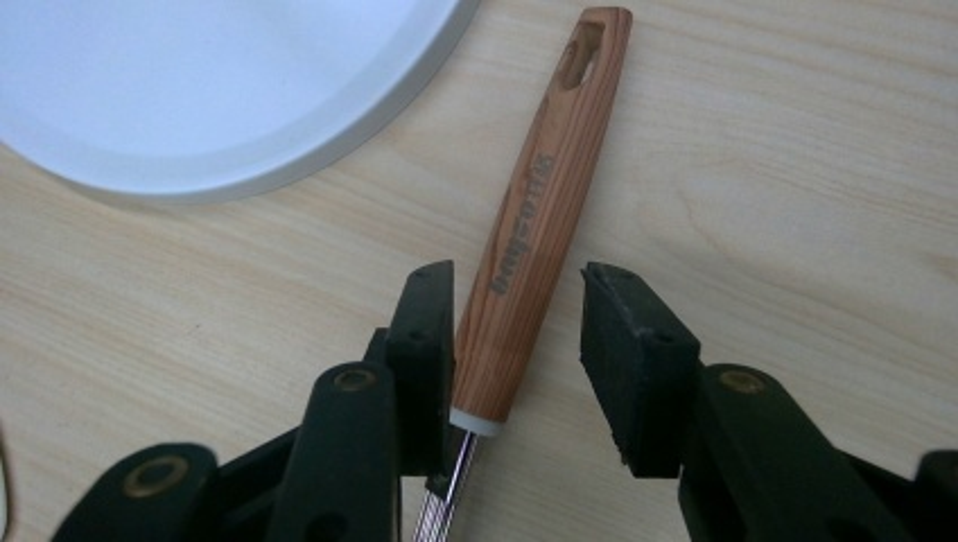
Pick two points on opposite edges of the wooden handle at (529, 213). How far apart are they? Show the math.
Real size ≈ 2.0 cm
Edges: (502, 204), (573, 228)
Size in the image = √((573 - 502)² + (228 - 204)²) = 75 px
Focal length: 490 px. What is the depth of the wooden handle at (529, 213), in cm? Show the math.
Distance from the camera = focal length · real size / size in the image = 490 · 2.0 / 75 = 13.1 cm
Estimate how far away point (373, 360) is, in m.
0.078
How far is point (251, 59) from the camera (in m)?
0.151
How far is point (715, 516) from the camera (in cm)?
6.5
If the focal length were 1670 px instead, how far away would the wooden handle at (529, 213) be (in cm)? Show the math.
Distance from the camera = focal length · real size / size in the image = 1670 · 2.0 / 75 = 44.5 cm
